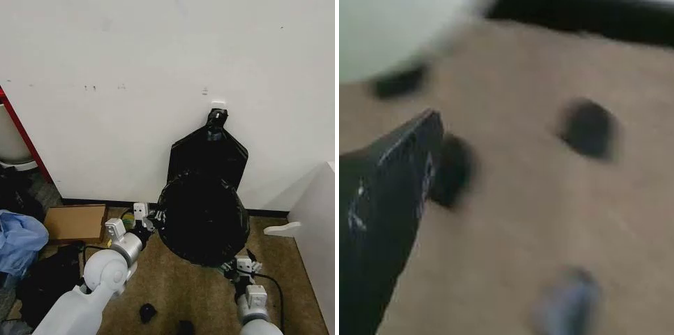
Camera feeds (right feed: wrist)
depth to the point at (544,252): 395 millimetres.
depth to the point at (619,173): 437 millimetres.
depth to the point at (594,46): 518 millimetres.
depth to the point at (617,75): 499 millimetres.
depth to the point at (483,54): 501 millimetres.
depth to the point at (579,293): 378 millimetres.
